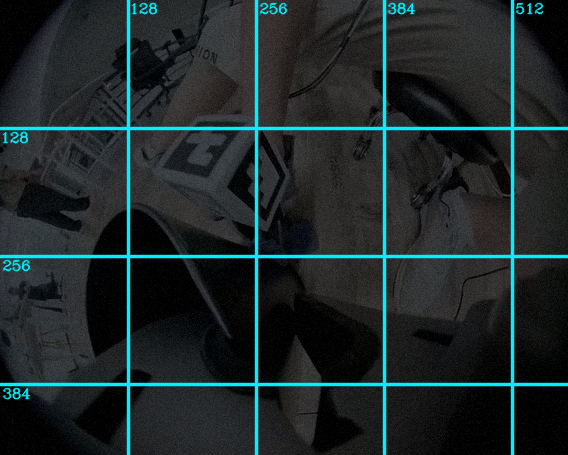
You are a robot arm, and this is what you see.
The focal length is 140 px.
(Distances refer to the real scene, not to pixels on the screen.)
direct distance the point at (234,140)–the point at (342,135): 43 cm
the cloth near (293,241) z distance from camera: 25 cm
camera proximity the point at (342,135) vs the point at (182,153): the point at (182,153)
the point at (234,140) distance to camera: 7 cm
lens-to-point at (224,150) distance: 7 cm
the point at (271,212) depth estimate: 12 cm
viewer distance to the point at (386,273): 24 cm
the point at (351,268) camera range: 25 cm
